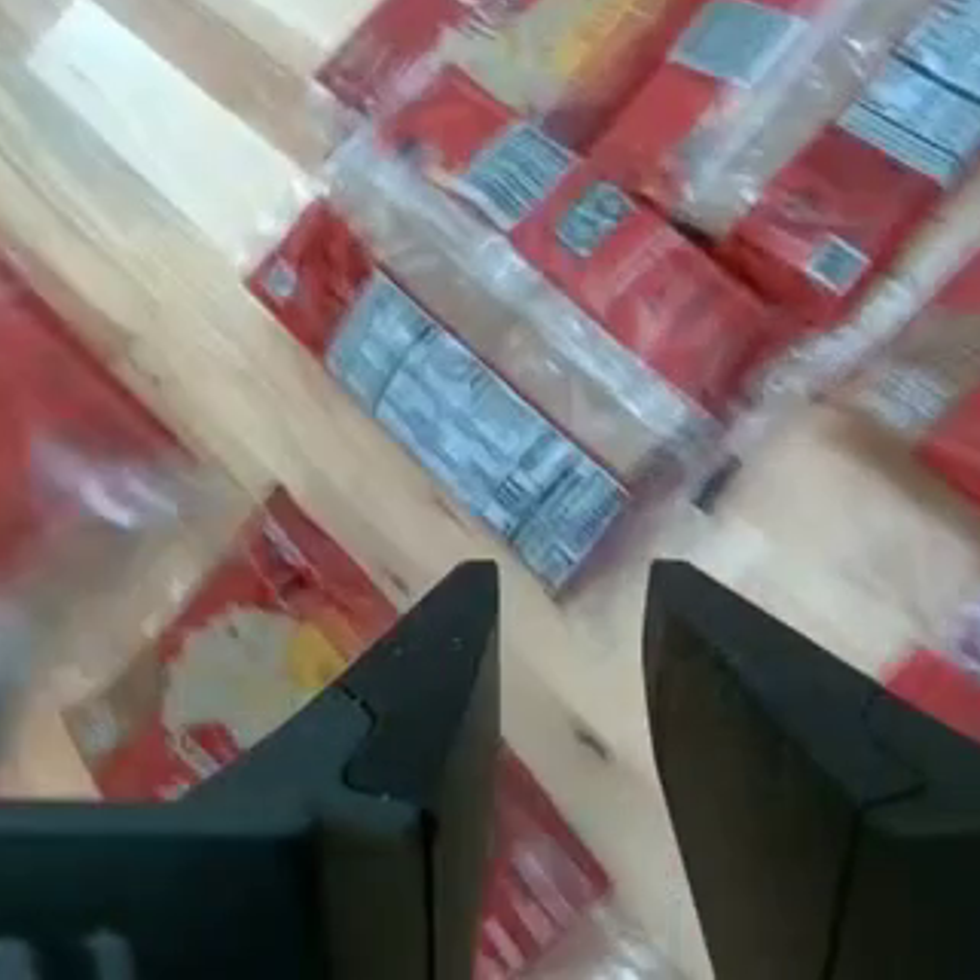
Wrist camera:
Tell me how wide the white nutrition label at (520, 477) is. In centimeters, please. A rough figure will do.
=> ~3 centimeters
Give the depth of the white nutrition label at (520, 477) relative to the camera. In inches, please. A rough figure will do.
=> ~11 inches
